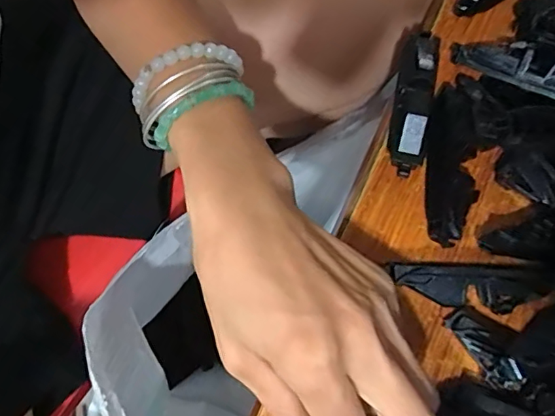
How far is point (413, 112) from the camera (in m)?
0.26
